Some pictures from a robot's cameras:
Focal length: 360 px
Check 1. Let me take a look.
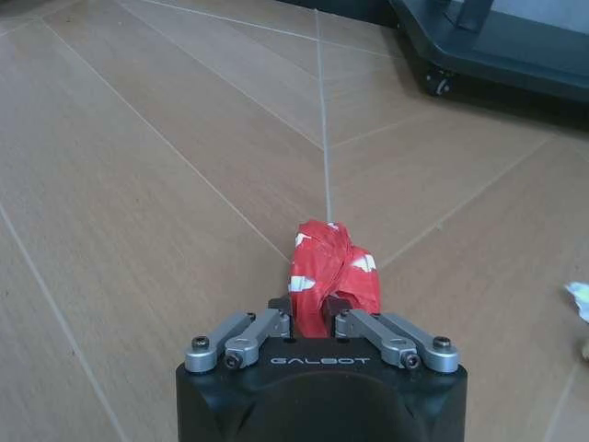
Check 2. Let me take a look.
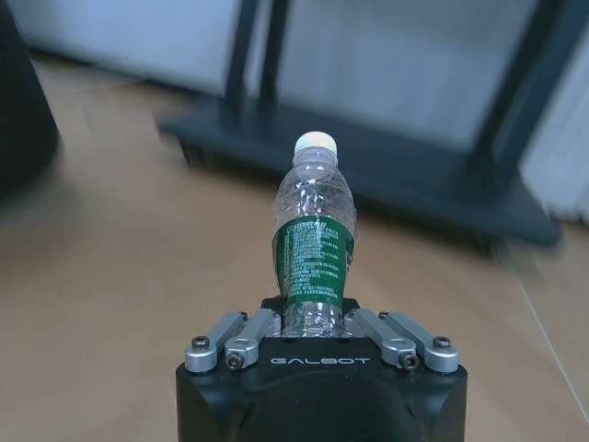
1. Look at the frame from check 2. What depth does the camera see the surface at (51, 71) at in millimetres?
1061 mm
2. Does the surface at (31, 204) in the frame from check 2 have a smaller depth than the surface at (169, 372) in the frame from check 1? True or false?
false
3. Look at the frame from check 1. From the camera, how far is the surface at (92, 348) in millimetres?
187 mm
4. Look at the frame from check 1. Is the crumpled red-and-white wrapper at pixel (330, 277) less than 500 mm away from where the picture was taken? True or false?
true
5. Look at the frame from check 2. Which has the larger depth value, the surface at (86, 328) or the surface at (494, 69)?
the surface at (494, 69)
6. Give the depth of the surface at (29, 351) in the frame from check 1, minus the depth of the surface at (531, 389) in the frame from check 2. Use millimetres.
-197 mm
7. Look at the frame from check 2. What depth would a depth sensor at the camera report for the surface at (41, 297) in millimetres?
369 mm
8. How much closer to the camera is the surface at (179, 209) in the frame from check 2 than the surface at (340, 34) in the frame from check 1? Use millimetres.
136 mm
